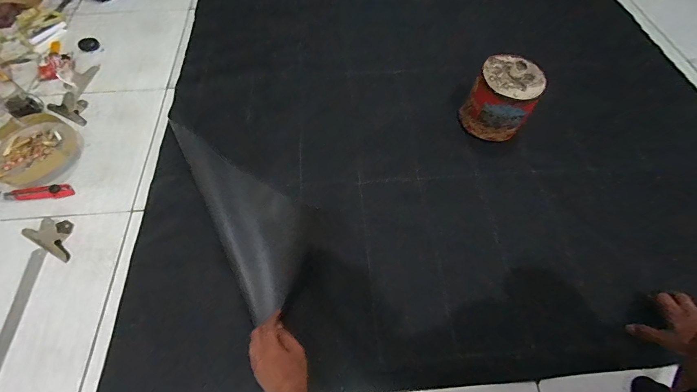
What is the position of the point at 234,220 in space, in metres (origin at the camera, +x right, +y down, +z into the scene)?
(-0.245, 0.052, 0.669)

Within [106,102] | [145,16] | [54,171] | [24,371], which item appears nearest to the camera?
[24,371]

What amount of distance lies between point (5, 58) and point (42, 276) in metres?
0.793

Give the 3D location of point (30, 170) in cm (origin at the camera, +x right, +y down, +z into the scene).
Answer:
(-71.9, -5.8, 70.1)

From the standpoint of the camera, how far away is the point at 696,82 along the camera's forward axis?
36.66 inches

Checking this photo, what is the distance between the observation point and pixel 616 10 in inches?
42.77

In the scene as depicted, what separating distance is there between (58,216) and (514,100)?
103.7 cm

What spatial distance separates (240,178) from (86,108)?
51.2 centimetres

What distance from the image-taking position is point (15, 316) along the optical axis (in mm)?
599

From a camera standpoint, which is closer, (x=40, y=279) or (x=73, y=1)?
(x=40, y=279)

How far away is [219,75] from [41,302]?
65.7cm

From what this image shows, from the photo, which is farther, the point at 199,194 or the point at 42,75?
the point at 42,75

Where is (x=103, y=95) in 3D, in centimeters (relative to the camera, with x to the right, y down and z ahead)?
(-68.4, -28.1, 86.6)

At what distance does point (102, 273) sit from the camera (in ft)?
2.142

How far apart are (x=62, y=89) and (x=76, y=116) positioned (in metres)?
0.129

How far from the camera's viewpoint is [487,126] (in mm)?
764

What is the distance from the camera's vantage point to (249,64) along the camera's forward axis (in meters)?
0.918

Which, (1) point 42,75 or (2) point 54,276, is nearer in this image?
(2) point 54,276

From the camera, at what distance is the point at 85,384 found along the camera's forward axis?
1.787ft

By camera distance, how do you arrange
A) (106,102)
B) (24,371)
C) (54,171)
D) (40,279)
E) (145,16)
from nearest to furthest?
(24,371)
(40,279)
(54,171)
(106,102)
(145,16)

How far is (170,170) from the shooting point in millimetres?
728

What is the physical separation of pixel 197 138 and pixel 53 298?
0.436m

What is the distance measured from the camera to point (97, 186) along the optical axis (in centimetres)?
73.1
